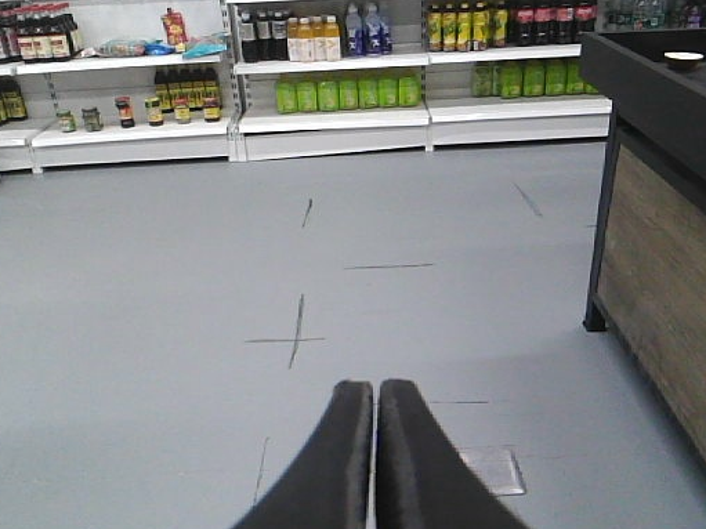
I need to know: is pixel (x=11, y=515) nearer the camera than pixel (x=293, y=64) is? Answer: yes
Please tell me the depth of pixel (x=174, y=149) as seen from the camera. No need to be exact. Spell it out. Answer: eleven feet
Of pixel (x=270, y=383) and pixel (x=669, y=123), which lies nearer to the camera? Answer: pixel (x=669, y=123)
Say how much deeper pixel (x=521, y=75) sits than pixel (x=282, y=292). No need to be exact. Spell it out. Answer: four feet
